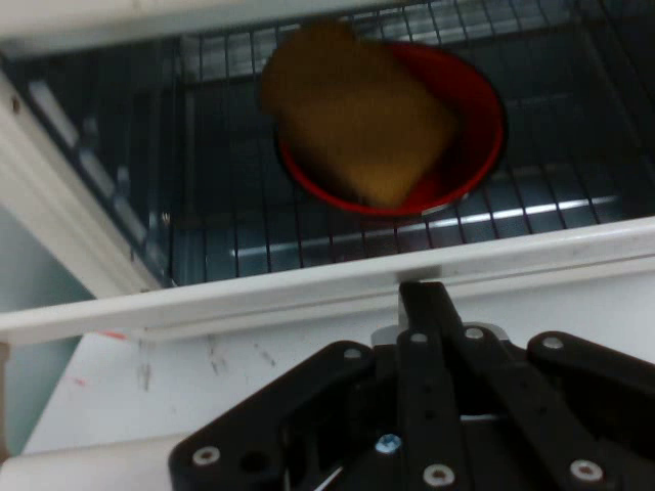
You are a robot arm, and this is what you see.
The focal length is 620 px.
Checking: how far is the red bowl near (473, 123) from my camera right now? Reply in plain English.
Roughly 16.5 inches from the viewpoint.
